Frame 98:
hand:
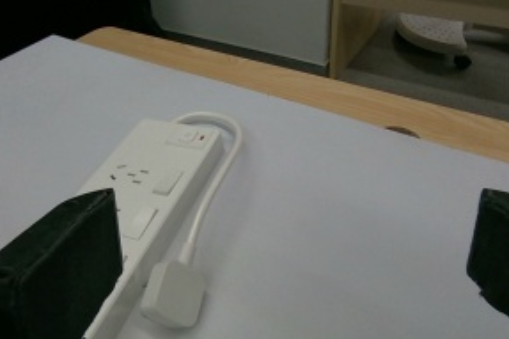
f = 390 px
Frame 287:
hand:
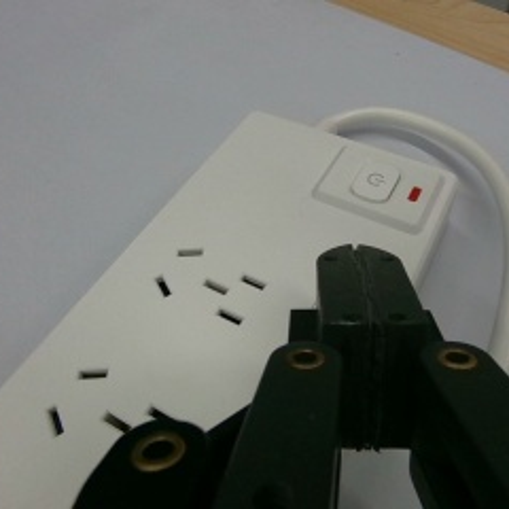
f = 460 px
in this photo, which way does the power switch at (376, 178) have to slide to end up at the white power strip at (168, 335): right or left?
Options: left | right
left
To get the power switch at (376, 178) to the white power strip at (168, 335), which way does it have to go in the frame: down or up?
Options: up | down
down
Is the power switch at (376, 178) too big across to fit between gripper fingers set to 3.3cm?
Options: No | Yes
No
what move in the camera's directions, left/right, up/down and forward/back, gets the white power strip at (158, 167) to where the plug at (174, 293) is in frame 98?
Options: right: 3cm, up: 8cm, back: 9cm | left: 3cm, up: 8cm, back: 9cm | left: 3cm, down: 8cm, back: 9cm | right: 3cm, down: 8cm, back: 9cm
right: 3cm, down: 8cm, back: 9cm
